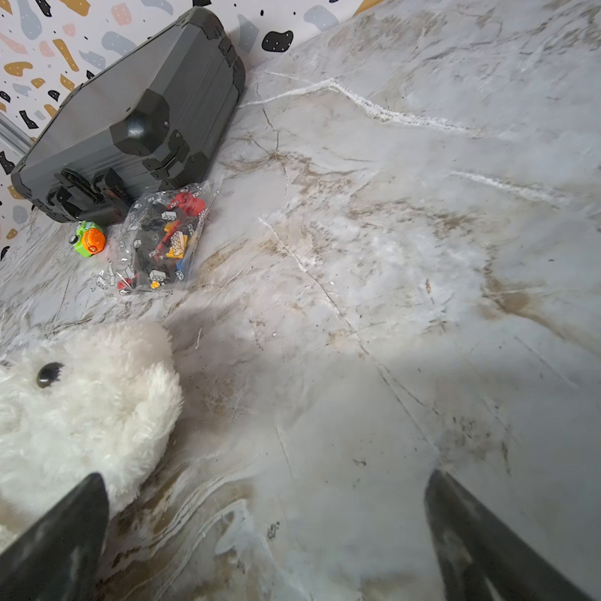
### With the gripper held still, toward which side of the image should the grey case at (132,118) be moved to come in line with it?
right

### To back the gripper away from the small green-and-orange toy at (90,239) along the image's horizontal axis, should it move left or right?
right

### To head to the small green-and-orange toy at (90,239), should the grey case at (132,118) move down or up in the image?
down

